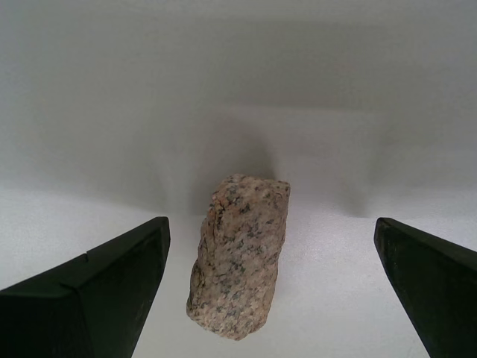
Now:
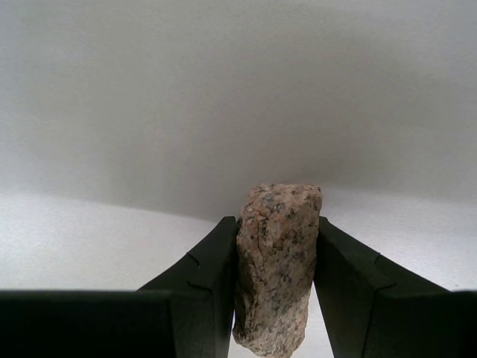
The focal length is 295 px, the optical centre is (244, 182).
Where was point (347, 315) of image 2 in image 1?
on the gripper
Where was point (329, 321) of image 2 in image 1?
on the gripper
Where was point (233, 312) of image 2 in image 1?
on the gripper
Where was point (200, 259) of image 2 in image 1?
on the gripper
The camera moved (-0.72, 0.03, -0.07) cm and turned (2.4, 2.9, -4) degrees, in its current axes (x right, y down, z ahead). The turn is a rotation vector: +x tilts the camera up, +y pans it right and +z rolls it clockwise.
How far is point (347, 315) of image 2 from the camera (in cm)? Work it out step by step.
In image 1: it moves with the camera, so can't triangulate
Depth ≈ 7.1 cm
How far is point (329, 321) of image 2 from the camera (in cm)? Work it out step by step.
In image 1: it moves with the camera, so can't triangulate
Depth ≈ 8.3 cm
